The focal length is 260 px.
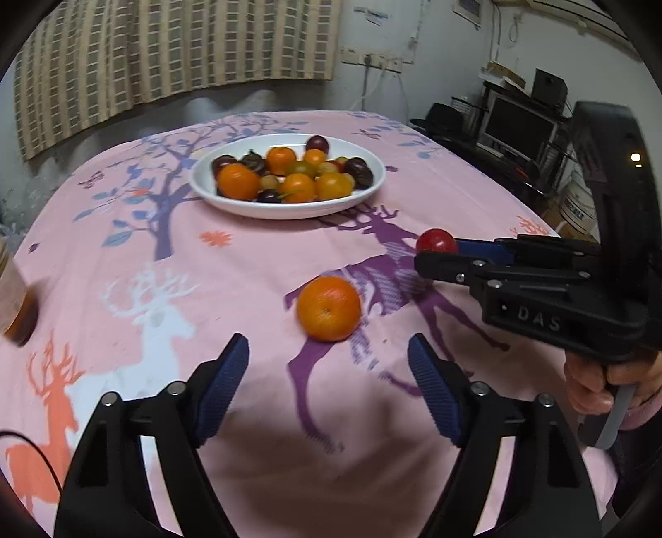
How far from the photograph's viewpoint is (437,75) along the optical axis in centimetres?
100.4

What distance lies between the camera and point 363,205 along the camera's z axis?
29.8cm

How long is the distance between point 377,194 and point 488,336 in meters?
0.22

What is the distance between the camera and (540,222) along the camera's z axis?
0.32 meters

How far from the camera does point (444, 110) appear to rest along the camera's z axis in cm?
97.6

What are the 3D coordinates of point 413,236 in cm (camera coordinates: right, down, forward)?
(9.3, -3.9, 26.2)

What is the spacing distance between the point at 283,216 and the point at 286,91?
981 mm

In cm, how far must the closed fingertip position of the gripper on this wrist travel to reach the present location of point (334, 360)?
4.0

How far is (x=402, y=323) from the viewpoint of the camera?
187mm

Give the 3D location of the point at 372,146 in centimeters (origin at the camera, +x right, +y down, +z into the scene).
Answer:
(8.9, -25.1, 45.9)

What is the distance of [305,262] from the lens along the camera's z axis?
0.726ft

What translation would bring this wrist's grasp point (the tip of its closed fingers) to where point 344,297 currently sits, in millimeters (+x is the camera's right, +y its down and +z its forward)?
(11, -19, 31)

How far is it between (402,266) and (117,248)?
306 millimetres

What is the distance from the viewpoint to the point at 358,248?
240mm

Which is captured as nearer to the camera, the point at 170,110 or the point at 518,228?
the point at 518,228

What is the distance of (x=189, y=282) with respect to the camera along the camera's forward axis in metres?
0.19

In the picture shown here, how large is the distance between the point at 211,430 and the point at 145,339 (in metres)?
0.13

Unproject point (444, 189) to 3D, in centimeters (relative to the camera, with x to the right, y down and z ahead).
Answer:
(17.9, -12.7, 34.7)

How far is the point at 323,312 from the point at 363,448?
0.09 m

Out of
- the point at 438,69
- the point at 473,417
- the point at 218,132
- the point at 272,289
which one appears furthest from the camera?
the point at 438,69

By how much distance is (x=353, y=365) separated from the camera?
0.530 feet

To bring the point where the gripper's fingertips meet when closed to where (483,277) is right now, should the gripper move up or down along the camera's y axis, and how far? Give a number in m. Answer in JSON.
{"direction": "up", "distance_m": 0.032}

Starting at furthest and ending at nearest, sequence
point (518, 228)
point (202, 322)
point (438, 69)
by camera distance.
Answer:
point (438, 69) > point (518, 228) > point (202, 322)

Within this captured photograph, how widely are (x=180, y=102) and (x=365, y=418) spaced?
1.14 meters

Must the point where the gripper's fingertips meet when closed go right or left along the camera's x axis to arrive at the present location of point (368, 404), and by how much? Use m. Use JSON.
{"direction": "right", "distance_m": 0.026}

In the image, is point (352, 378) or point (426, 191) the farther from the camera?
point (426, 191)

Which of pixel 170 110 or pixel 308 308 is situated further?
pixel 170 110
